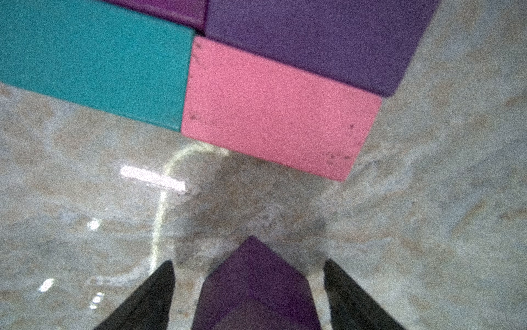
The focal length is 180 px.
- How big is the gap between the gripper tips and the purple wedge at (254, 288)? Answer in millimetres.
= 28
